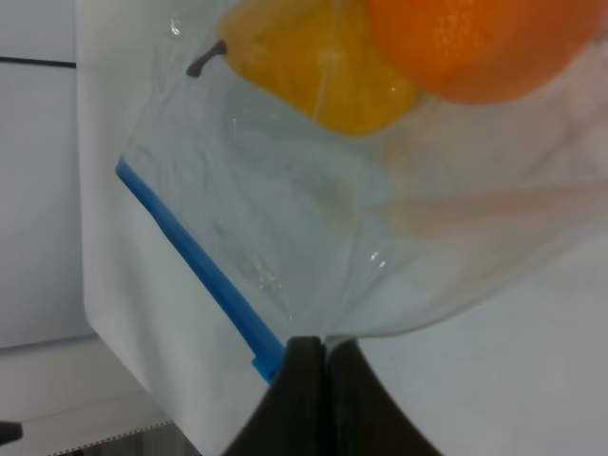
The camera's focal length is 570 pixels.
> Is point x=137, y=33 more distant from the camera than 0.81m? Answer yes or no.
No
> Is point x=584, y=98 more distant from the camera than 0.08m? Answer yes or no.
Yes
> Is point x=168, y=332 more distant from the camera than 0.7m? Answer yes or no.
No
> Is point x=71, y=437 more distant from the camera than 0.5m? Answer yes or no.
Yes
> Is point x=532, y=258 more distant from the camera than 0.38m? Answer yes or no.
No
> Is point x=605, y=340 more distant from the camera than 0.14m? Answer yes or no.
Yes
